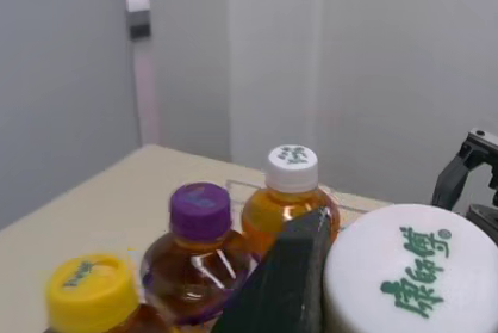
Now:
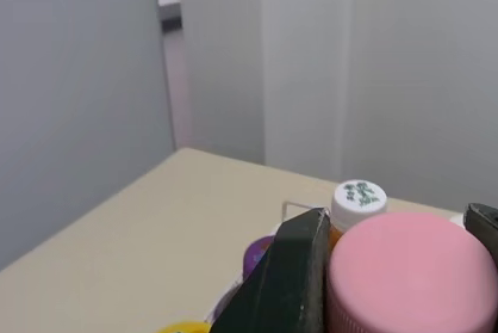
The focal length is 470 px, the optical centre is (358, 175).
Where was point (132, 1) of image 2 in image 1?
[99, 0]
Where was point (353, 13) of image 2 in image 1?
[320, 17]
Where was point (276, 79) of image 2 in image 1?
[243, 78]
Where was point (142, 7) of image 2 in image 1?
[109, 6]
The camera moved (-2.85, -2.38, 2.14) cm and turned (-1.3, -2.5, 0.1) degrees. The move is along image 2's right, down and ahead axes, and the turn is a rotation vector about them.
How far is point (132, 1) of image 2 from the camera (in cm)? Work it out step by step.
Same point in image 1: (99, 0)
Lens distortion: small
Without the rotation = (99, 0) rotated by (1.3, 2.5, -0.1) degrees = (123, -8)
Shift in x = 123 − 132 = -9 px, too small to triangulate
Estimated depth ≈ 80.8 cm
